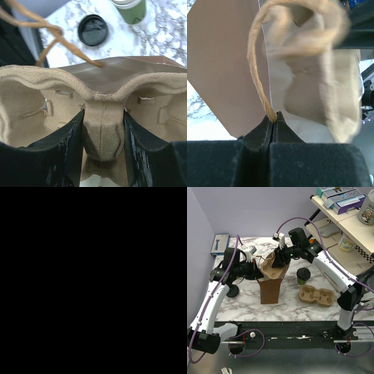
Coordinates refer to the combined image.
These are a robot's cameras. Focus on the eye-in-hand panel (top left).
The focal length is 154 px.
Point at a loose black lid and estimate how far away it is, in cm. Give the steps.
Pixel: (92, 30)
Edges: (92, 14), (92, 46)
Span in pixels = 46 − 14 = 32 px
Real span ≈ 9.6 cm
Depth = focal length × real span ÷ span in pixels = 154 × 9.6 ÷ 32 = 46.2 cm
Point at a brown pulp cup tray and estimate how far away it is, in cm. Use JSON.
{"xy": [103, 128], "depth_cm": 11.4}
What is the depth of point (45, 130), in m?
0.171
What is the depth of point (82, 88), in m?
0.110
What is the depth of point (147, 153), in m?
0.049
